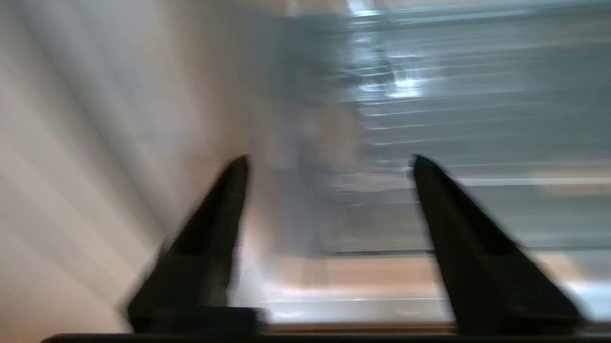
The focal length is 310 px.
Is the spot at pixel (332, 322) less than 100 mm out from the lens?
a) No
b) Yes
a
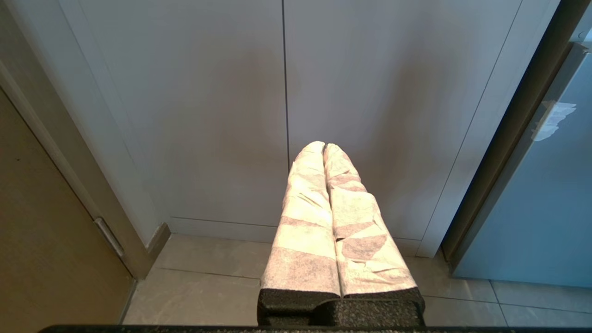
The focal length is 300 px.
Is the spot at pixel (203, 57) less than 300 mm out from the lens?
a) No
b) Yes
a
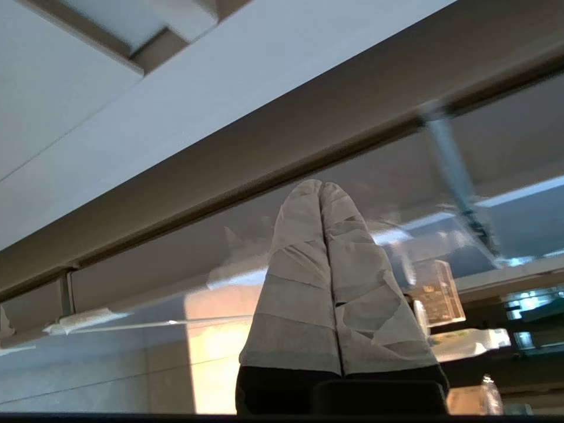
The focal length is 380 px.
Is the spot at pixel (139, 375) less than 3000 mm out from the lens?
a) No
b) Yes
b
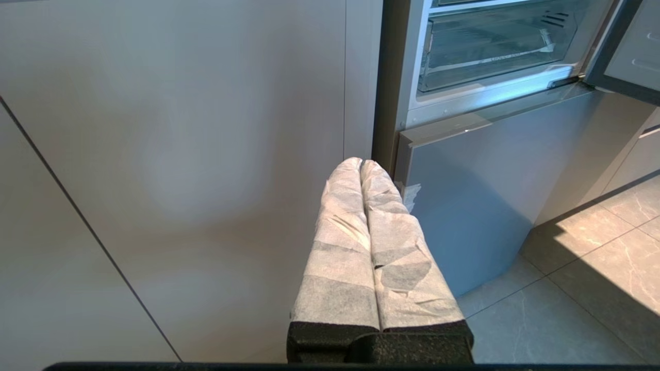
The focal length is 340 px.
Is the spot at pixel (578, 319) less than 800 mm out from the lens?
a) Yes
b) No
b
